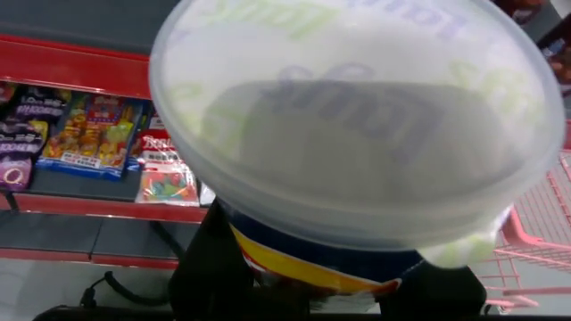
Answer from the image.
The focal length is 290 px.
Q: Report the depth value at the point at 117,198.
A) 0.594m B) 0.943m
A: A
Q: 0.6m — is the point at 23,24 closer than that to the camera?
A) Yes B) No
A: A
Q: Say whether the point at 95,98 sits closer to the lens than the point at 144,70 does.
A) Yes B) No
A: B
Q: What is the direct line distance between the point at 510,275 and the point at 23,24?
A) 1.536m B) 0.700m C) 0.319m
A: A
Q: What's the depth of the point at 39,127 in this frame?
A) 0.619m B) 0.406m
A: A
